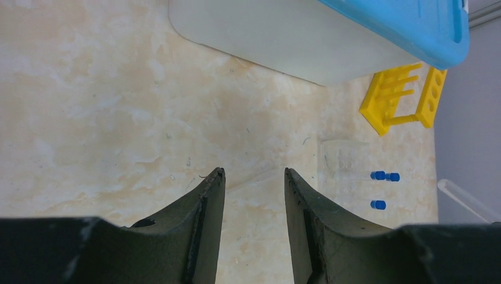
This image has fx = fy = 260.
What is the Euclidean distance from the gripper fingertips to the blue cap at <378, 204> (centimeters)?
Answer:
about 26.6 cm
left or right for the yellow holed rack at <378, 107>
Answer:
right
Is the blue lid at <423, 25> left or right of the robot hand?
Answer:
right
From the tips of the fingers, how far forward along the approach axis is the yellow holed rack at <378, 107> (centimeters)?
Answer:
about 28.0 cm
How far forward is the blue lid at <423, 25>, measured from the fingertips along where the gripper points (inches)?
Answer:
about 6.3 in
